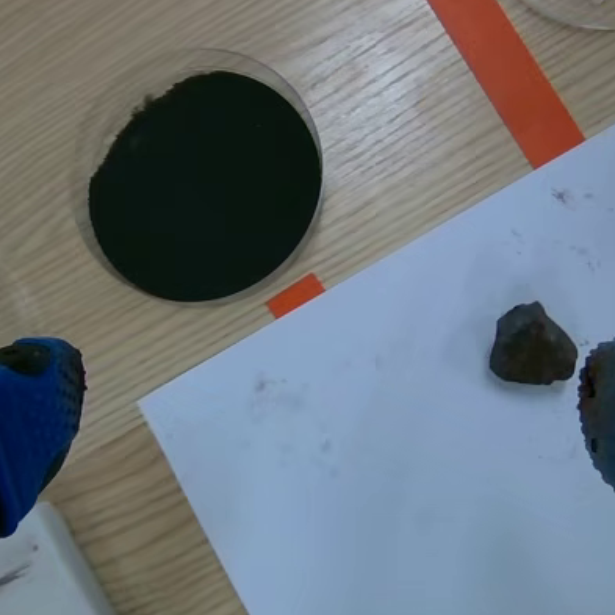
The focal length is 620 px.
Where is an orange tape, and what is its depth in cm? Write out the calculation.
Position in the image: (482, 33)
Opposite edges: (477, 77), (525, 47)
Size in the image = √((525 − 477)² + (77 − 47)²) = 57 px
Real size ≈ 1.9 cm
Depth = focal length × real size / size in the image = 620 × 1.9 / 57 = 20.7 cm
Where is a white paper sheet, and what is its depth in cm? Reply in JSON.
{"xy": [437, 565], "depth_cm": 20.4}
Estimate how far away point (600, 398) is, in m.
0.10
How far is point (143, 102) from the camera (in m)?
0.22
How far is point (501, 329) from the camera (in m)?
0.19
